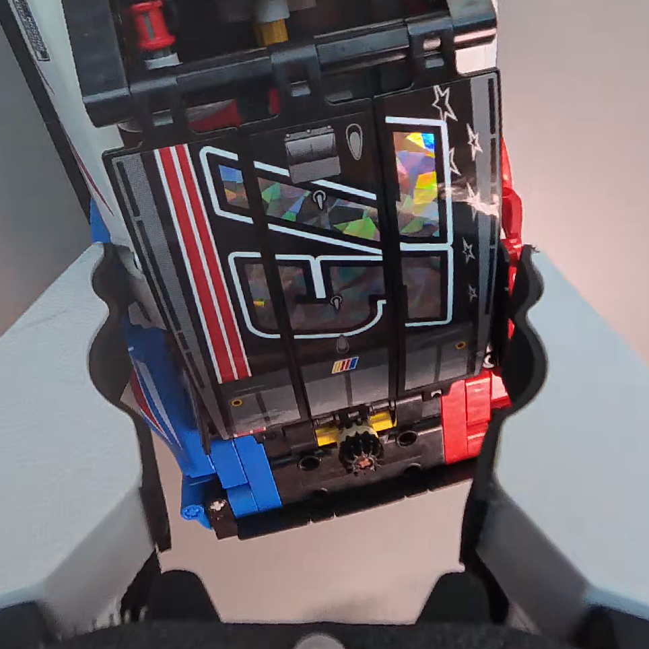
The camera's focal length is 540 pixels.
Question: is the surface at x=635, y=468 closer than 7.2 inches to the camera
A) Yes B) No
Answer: A)

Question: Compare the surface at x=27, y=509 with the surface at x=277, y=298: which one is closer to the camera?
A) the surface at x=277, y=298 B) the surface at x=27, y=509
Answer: B)

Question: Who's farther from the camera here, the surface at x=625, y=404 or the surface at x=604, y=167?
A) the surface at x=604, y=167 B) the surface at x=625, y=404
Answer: A)

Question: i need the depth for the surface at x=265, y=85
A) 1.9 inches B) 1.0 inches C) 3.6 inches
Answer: C)

